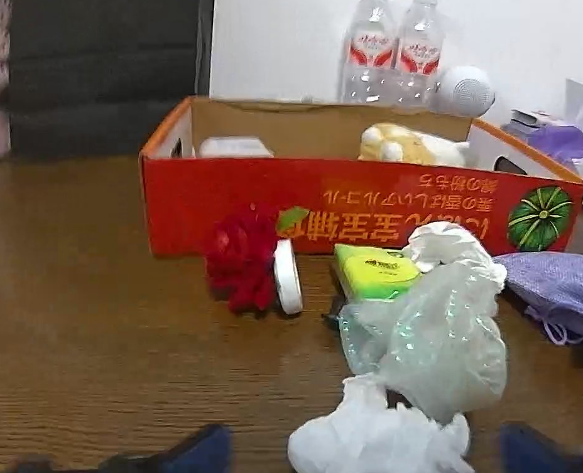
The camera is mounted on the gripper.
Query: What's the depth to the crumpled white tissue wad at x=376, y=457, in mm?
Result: About 127 mm.
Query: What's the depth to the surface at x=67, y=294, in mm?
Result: About 272 mm.
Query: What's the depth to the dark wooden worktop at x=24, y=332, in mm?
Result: About 237 mm.
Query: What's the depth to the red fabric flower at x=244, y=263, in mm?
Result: About 243 mm.
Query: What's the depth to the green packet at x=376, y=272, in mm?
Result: About 260 mm.
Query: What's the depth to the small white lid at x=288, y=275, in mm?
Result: About 237 mm.
